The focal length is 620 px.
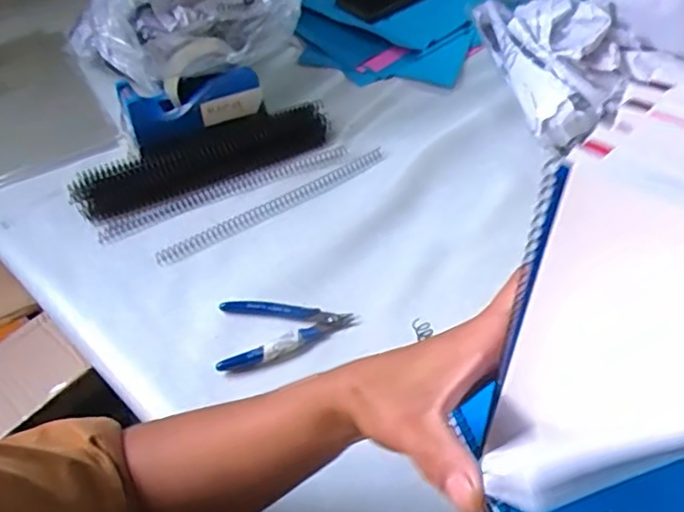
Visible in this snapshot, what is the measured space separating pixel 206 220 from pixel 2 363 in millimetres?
280

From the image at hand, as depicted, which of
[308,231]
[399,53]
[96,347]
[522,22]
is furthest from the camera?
[399,53]

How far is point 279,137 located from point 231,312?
0.763 feet

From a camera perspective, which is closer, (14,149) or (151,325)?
(151,325)

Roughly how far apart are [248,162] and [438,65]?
32.6cm

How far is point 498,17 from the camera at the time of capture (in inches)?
30.32

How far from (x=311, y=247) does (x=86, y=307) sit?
0.739 feet

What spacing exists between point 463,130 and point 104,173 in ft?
1.362

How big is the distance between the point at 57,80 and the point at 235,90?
0.300 metres

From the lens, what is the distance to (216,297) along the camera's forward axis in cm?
58.5

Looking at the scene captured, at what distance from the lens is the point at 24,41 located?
0.903m

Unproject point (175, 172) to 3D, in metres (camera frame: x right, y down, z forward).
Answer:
(-0.183, -0.092, 0.689)

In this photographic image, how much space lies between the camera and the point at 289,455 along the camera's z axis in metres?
0.342

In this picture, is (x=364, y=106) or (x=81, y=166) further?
(x=364, y=106)

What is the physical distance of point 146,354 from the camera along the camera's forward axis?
565 mm

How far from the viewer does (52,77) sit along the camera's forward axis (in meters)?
0.836

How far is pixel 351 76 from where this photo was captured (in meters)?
0.815

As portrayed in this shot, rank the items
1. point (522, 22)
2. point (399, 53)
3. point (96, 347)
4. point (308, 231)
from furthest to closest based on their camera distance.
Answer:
point (399, 53)
point (522, 22)
point (308, 231)
point (96, 347)

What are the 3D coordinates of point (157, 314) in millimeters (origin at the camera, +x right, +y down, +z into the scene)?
(-172, 55, 585)

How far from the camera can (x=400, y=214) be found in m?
0.666

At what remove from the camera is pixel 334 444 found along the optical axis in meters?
0.338

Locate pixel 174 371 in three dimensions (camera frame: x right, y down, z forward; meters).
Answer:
(-0.149, 0.102, 0.554)
